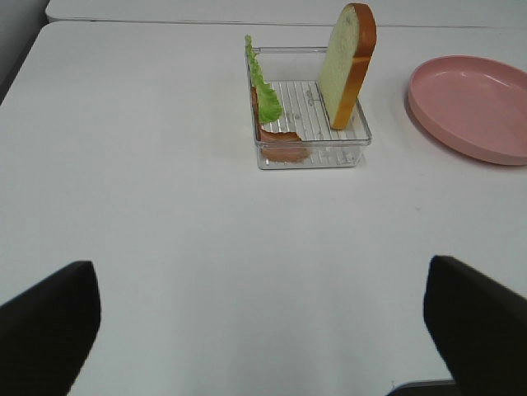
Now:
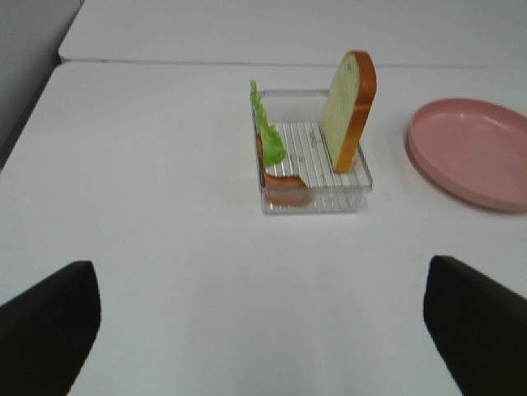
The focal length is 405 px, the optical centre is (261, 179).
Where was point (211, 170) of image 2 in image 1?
[205, 128]
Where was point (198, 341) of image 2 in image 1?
[193, 292]
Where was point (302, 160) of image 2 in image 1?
[299, 118]
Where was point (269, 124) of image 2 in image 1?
[265, 83]
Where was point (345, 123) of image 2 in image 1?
[343, 76]
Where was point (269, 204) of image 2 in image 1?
[265, 160]
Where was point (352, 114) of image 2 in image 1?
[351, 67]
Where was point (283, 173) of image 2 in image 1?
[279, 130]
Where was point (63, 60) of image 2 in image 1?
[51, 20]
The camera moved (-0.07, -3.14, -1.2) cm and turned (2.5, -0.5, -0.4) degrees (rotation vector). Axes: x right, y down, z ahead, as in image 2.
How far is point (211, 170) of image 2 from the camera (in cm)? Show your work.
Same point in image 1: (205, 128)
Lens distortion: small
With the camera's turn undone = (205, 128) rotated by (-2.5, 0.5, 0.4) degrees = (209, 146)
Disparity in y = 146 - 170 = -24 px
Pixels from centre = 146 - 179 = -33 px
Depth = (focal length * move down - pixels from centre * move ahead) / disparity = (405 * (-3.14) - (-33) * (-1.2)) / (-24) = (-1271.7 - 39.6) / (-24) = -1311.3 / (-24) = 54.6 cm
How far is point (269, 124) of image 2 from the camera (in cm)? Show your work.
Same point in image 1: (265, 83)
Lens distortion: small
With the camera's turn undone = (265, 83) rotated by (-2.5, 0.5, 0.4) degrees = (269, 102)
Disparity in y = 102 - 124 = -22 px
Pixels from centre = 102 - 179 = -77 px
Depth = (focal length * move down - pixels from centre * move ahead) / disparity = (405 * (-3.14) - (-77) * (-1.2)) / (-22) = (-1271.7 - 92.4) / (-22) = -1364.1 / (-22) = 62.0 cm
